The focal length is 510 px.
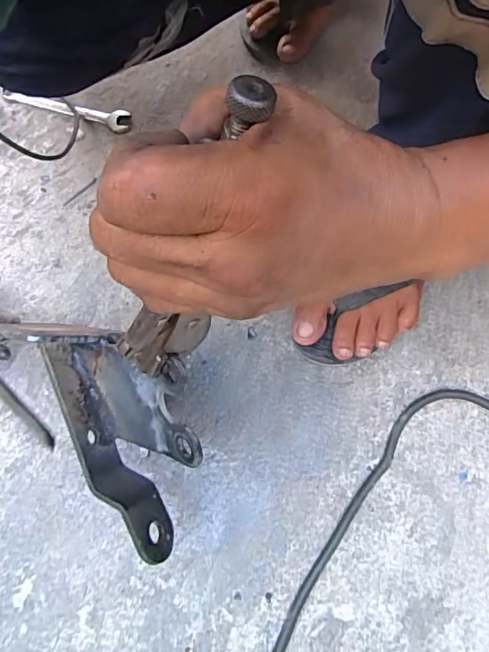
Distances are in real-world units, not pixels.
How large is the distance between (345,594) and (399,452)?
0.389 ft

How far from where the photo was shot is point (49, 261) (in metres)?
0.524

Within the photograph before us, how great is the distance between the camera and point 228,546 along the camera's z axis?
455 millimetres

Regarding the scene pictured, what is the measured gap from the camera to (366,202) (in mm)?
175

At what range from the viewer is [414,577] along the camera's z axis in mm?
442

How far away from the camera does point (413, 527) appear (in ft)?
1.473

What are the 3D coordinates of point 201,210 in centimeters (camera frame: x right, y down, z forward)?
(-1.3, -3.5, 14.9)

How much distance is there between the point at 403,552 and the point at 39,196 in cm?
49.0

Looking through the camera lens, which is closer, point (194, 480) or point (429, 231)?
point (429, 231)

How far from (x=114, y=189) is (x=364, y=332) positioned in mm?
348

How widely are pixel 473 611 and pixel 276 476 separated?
183 mm

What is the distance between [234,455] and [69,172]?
34.8 cm

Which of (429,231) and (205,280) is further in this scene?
(429,231)

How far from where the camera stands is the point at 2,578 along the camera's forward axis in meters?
0.464

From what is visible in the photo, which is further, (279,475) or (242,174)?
(279,475)

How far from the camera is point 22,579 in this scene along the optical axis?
463 mm

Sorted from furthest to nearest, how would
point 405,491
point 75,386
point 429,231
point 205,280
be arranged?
1. point 405,491
2. point 75,386
3. point 429,231
4. point 205,280

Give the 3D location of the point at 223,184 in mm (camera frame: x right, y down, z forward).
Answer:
(-6, -43, 147)

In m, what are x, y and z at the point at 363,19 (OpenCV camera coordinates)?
(0.150, -0.387, 0.587)

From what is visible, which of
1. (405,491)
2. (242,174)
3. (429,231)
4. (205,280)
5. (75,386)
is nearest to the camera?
(242,174)

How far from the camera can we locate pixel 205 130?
0.185 meters

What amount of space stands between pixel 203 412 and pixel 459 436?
227 mm

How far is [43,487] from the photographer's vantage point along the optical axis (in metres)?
0.476
